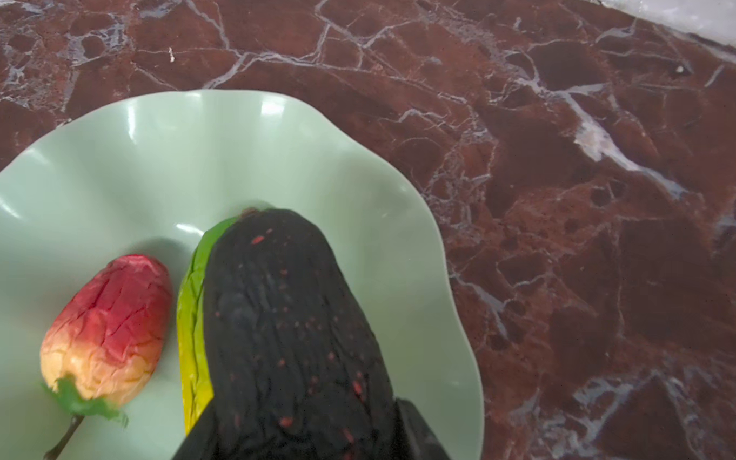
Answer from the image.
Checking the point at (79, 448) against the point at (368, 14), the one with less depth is the point at (79, 448).
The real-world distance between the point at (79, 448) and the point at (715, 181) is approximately 368 millimetres.
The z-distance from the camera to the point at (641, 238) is 236 millimetres.
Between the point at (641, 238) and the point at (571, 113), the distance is 79 millimetres.
